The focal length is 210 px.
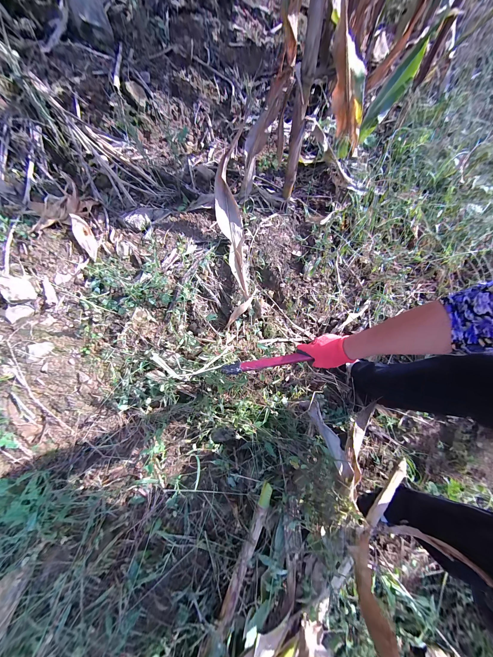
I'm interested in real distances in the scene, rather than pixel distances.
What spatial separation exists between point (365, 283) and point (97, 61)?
1.482 meters

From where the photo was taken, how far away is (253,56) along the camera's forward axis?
1097 mm

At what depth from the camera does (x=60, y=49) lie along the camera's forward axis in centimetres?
84.5

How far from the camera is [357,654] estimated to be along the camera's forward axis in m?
0.742

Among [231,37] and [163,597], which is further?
[231,37]

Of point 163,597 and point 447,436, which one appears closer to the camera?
point 163,597

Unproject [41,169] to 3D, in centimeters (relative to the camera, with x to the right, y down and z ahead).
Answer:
(-80.9, -62.8, 84.7)

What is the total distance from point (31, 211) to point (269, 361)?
1044mm

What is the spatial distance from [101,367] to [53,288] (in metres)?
0.324

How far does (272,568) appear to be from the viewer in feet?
1.782

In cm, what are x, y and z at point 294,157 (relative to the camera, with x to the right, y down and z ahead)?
(16.9, -60.4, 75.8)

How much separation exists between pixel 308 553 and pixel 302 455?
243 mm

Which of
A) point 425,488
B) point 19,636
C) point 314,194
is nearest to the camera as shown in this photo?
point 19,636

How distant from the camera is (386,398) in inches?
29.15

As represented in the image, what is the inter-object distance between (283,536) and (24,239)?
1.285m

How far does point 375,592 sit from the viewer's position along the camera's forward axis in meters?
0.722

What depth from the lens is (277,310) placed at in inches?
35.09

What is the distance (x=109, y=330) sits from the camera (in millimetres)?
724

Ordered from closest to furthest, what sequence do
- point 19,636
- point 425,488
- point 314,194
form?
point 19,636 → point 425,488 → point 314,194

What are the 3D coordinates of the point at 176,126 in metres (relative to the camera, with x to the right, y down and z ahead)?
(-0.319, -0.921, 0.977)

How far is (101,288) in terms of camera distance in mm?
744

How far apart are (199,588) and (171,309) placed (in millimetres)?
815
